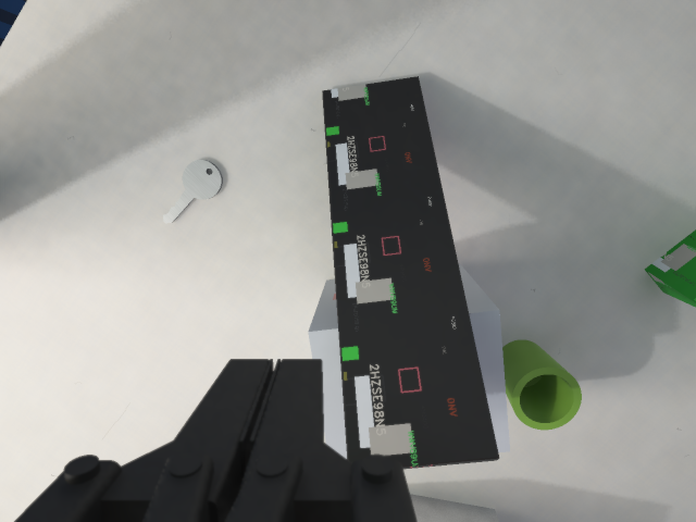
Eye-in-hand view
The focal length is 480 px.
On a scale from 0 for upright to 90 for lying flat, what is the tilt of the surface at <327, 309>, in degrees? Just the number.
0
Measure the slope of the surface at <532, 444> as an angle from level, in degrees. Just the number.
0
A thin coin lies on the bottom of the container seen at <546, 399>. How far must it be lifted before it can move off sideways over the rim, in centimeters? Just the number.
4.0
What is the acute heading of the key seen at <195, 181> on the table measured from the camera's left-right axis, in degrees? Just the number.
36
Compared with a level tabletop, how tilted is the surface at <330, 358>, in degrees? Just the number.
0
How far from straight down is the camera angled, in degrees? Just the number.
12
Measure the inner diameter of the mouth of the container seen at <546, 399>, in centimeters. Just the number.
3.0
